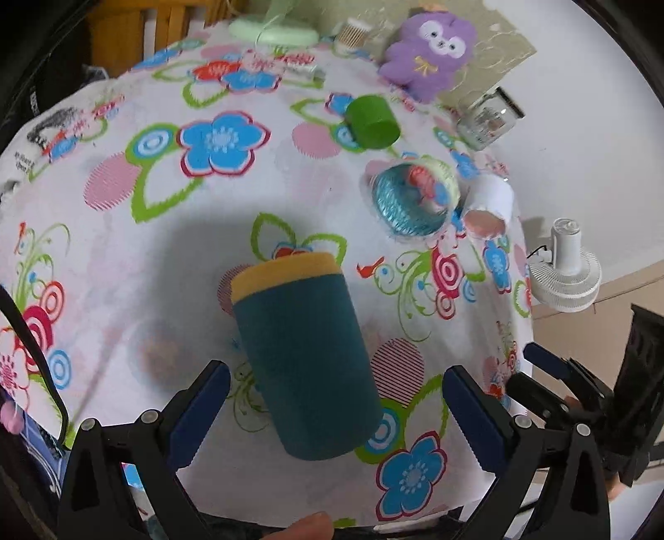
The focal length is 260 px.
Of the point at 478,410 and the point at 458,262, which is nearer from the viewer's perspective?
the point at 478,410

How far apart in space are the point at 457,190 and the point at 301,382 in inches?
8.43

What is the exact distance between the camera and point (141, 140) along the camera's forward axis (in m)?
0.15

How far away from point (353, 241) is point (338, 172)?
0.07 m

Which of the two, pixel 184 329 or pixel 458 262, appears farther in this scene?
pixel 458 262

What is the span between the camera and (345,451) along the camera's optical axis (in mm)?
112

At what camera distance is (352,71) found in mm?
306

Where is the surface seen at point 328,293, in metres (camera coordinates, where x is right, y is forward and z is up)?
(-0.003, 0.127, -0.001)

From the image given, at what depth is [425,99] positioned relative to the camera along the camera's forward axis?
0.36 meters

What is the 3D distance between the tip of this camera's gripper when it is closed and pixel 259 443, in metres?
0.08

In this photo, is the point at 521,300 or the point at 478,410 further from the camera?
the point at 521,300

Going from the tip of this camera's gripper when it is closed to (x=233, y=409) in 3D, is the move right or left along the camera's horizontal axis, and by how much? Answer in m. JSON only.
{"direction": "left", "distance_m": 0.064}

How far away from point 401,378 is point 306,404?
109mm

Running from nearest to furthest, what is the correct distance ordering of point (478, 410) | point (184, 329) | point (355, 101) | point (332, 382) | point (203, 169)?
point (478, 410)
point (332, 382)
point (184, 329)
point (203, 169)
point (355, 101)

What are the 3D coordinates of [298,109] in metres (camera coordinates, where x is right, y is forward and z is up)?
(-0.040, 0.228, 0.200)

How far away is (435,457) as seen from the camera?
190mm

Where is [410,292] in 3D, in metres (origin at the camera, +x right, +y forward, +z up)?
(0.068, 0.221, -0.002)

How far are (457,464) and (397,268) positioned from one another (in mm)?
214

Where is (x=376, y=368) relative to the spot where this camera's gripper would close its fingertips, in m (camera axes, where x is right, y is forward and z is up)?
(0.032, 0.058, -0.026)

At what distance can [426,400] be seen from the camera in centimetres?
20.0

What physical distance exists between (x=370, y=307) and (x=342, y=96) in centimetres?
28.1

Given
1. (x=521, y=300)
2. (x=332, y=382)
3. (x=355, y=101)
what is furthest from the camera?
(x=521, y=300)

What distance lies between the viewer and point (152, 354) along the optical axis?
0.13m

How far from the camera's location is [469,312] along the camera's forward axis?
0.25 m

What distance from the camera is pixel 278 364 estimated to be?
115 millimetres

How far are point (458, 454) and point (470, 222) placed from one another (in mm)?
270

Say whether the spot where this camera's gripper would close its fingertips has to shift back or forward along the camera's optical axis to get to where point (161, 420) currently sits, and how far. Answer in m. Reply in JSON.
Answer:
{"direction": "back", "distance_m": 0.067}
